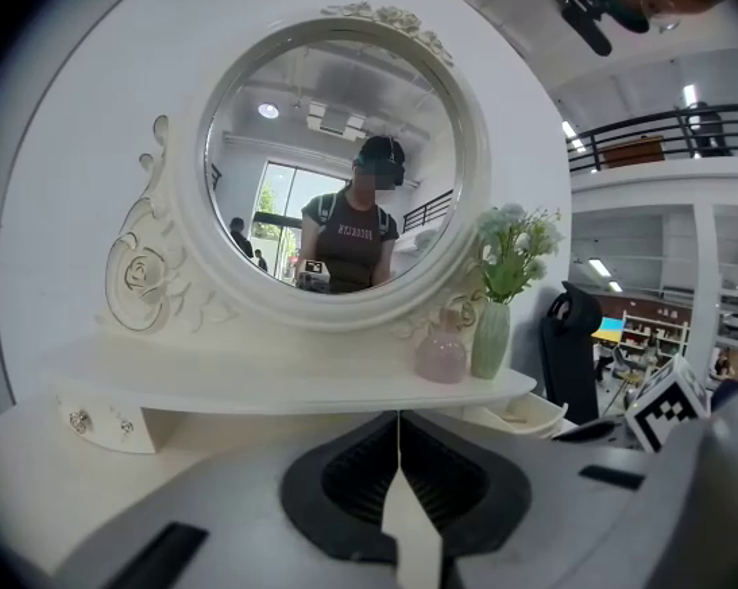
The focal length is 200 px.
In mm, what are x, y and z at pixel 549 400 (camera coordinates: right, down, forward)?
(463, 275, 364)

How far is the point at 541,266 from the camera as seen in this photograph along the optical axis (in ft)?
0.949

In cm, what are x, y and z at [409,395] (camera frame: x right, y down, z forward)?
(4.5, 11.8, 21.5)

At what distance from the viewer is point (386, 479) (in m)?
0.082

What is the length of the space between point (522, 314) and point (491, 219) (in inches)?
15.71

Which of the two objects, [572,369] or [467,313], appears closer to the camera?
[467,313]

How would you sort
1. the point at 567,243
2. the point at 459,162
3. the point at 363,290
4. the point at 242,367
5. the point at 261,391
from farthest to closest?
the point at 567,243 > the point at 459,162 > the point at 363,290 > the point at 242,367 > the point at 261,391

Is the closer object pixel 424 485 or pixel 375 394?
pixel 424 485

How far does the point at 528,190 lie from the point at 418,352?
22.00 inches

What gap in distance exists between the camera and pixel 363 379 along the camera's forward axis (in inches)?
9.85

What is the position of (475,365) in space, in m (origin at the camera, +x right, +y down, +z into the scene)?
(0.171, 0.116, 0.288)

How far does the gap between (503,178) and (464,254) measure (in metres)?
0.270

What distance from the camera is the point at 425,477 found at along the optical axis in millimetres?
70

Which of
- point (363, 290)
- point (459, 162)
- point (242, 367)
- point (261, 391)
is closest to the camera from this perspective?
point (261, 391)

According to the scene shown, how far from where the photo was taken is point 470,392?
231mm

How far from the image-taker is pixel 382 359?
1.058ft

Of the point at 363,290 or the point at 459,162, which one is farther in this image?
the point at 459,162

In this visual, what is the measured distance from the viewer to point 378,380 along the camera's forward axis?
249 mm

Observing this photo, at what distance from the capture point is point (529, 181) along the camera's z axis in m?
0.445

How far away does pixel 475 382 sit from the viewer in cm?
26.8

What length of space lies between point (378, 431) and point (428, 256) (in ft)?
0.981

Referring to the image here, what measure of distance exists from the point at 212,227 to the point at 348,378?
0.268m

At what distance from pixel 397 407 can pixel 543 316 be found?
668 millimetres
